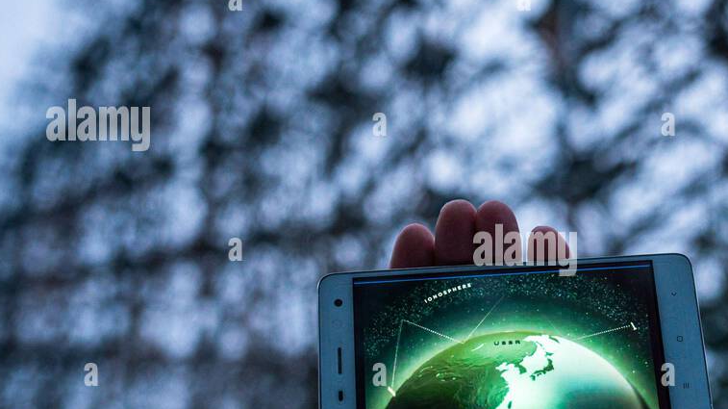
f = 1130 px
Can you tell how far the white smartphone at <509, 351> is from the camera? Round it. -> 41 centimeters or so.
